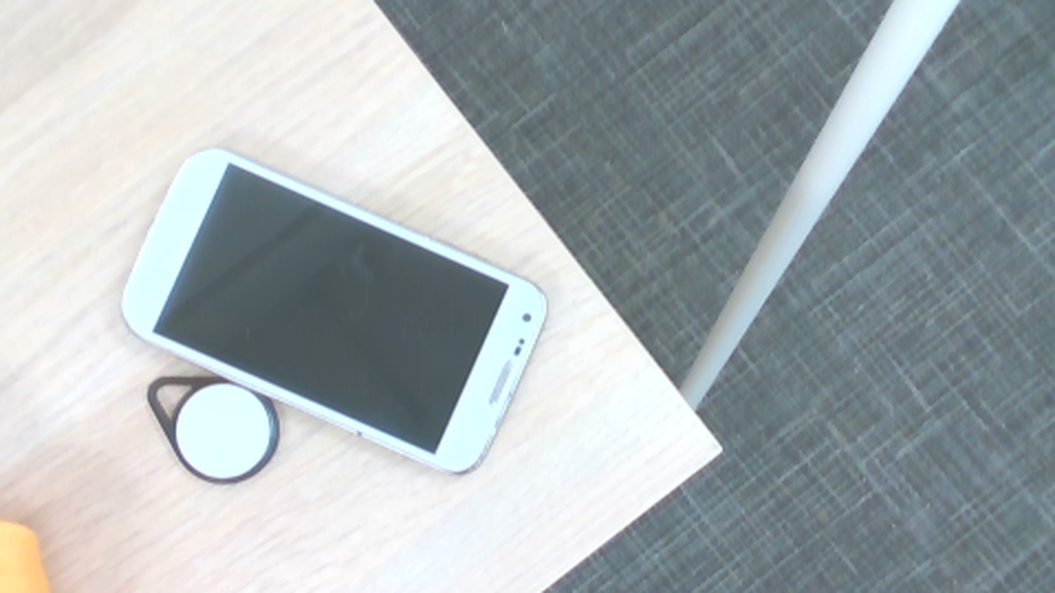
### How far does the camera sit from the white smartphone?
43.2 cm.

### How wide should I open the fingers to get around the white smartphone?
6.6 cm.

### What's the real length of the white smartphone, longest dimension?
12.9 cm.

